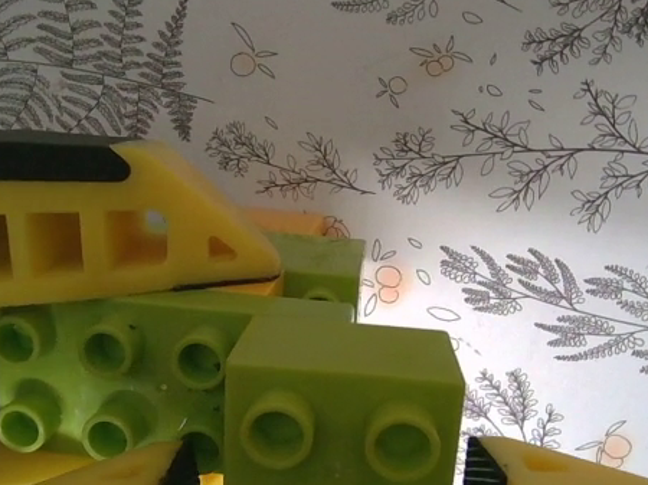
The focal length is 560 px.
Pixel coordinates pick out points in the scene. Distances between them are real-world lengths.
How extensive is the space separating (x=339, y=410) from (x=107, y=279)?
0.045 meters

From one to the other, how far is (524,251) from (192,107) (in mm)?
123

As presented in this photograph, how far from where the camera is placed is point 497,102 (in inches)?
7.13

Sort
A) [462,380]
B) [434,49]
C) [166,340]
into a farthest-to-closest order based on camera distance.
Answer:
[434,49] → [166,340] → [462,380]

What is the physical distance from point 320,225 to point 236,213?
0.084 meters

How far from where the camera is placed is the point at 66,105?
20.1 centimetres

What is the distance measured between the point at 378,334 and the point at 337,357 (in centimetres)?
1.0

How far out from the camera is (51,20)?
0.643 ft

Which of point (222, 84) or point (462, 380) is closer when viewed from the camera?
point (462, 380)

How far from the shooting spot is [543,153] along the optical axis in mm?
182

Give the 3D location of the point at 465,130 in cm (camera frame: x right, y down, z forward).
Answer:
(4.6, -3.7, 18.4)

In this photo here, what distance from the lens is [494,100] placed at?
0.181m

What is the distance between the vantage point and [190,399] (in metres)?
0.096

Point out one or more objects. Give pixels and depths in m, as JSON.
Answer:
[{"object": "lime-green studded plate", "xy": [98, 367], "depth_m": 0.094}, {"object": "square lime-green brick", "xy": [343, 451], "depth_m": 0.077}]

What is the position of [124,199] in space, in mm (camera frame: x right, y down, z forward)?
(-33, -7, 93)

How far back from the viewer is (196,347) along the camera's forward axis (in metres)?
0.094

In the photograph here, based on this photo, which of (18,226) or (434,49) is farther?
(434,49)

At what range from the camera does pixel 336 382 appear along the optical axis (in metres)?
0.075
